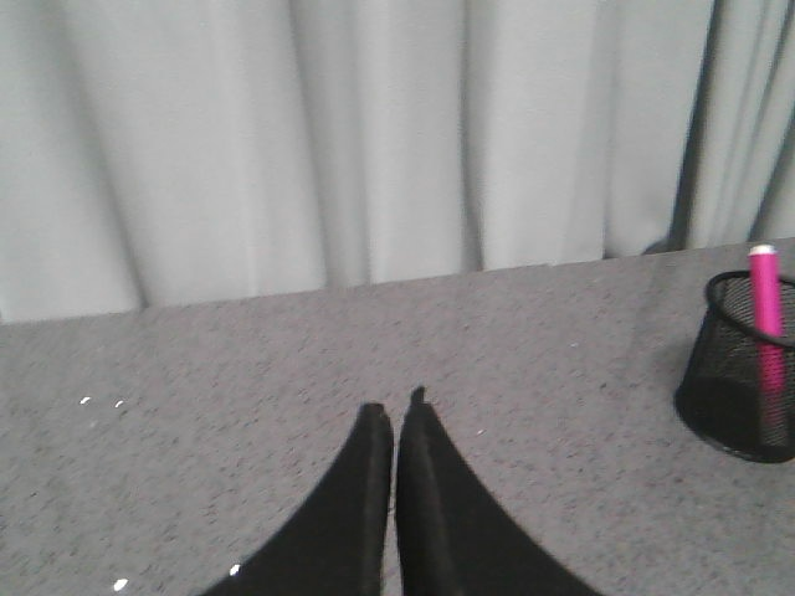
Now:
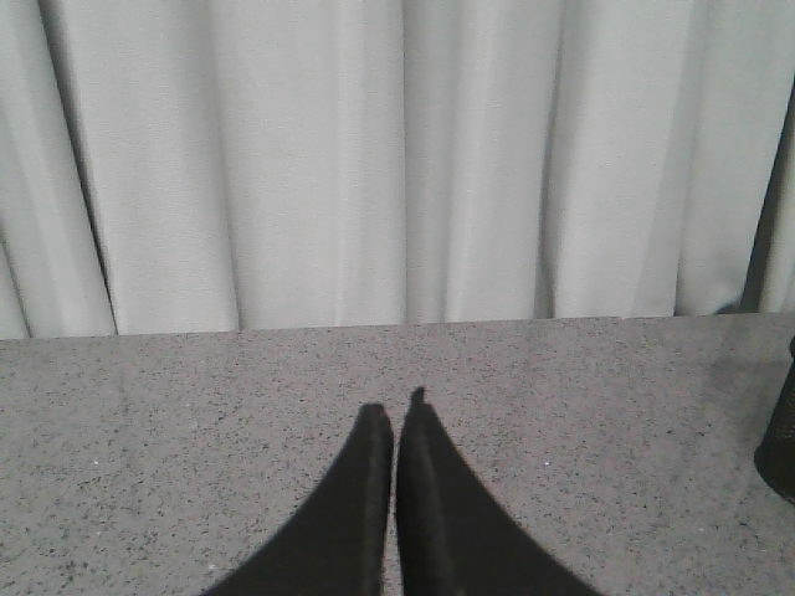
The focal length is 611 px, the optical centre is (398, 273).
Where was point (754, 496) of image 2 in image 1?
[687, 449]
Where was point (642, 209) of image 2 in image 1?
[570, 152]
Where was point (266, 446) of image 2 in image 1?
[176, 440]
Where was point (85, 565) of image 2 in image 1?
out of view
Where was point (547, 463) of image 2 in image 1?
[480, 431]
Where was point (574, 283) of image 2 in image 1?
[503, 233]
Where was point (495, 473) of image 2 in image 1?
hidden
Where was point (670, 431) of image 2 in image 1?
[602, 385]
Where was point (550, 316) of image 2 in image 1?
[481, 267]
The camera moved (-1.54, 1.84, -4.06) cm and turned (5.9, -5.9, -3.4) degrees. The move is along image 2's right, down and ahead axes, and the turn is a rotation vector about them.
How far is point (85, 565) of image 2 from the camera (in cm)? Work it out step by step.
Same point in image 1: out of view, so can't triangulate
Estimated depth ≈ 34.2 cm
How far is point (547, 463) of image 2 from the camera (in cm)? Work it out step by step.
Same point in image 1: (480, 431)
Lens distortion: small
With the camera's turn undone = (480, 431) rotated by (-5.9, 5.9, 3.4) degrees = (537, 511)
Parallax in y = 511 - 463 = 48 px
Pixels from centre = 511 - 273 = 238 px
Depth = (focal length × move down - pixels from centre × move ahead) / parallax = (611 × 1.84 - 238 × (-4.06)) / 48 = (1124.24 - (-966.28)) / 48 = 2090.52 / 48 = 43.6 cm
